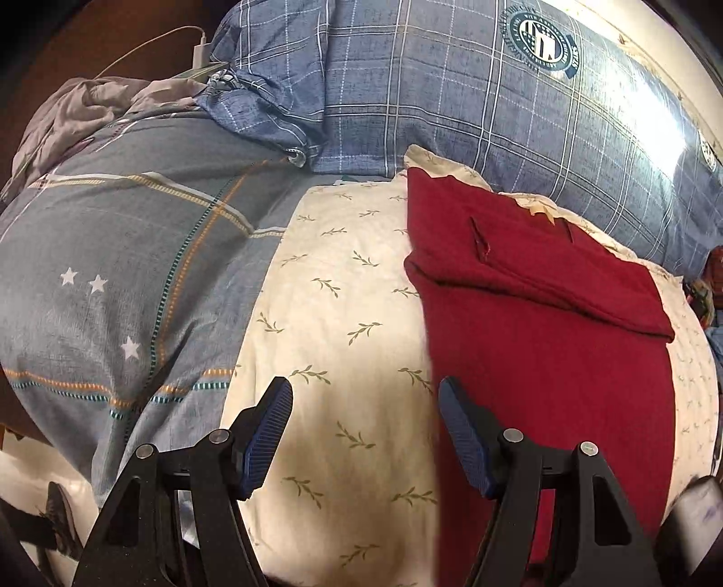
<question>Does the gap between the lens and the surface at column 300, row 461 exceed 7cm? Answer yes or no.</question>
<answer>yes</answer>
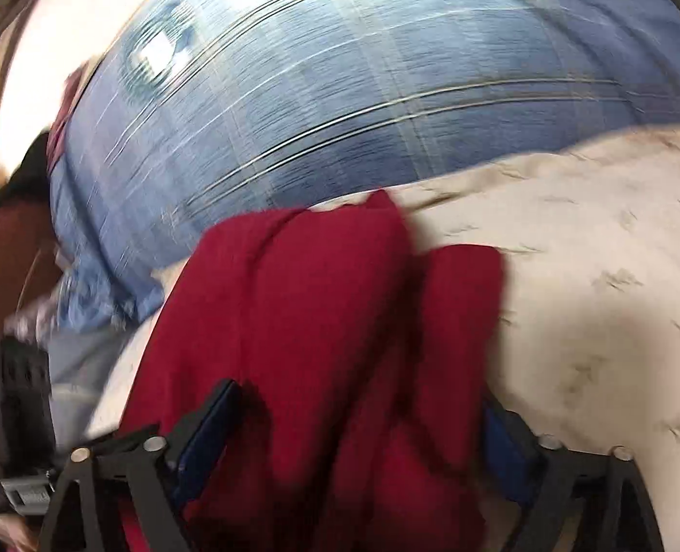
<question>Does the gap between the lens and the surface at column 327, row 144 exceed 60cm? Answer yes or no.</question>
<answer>no</answer>
